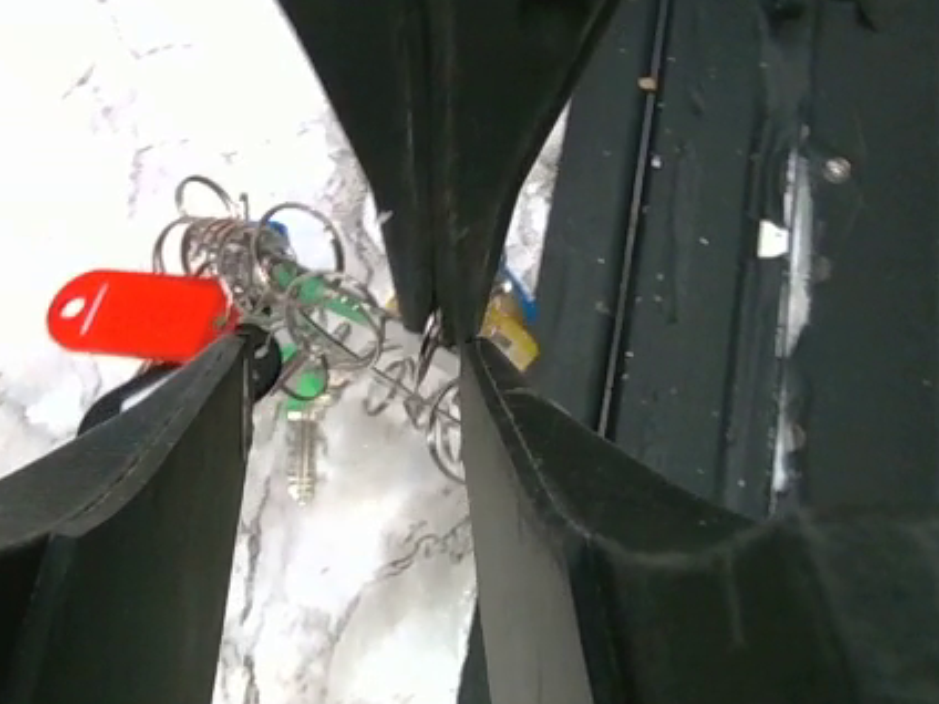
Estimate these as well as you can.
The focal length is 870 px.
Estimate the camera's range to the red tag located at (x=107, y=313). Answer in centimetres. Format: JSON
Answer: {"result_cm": 20.1}
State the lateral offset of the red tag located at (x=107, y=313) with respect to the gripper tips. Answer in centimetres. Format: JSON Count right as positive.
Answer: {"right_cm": -5.9}
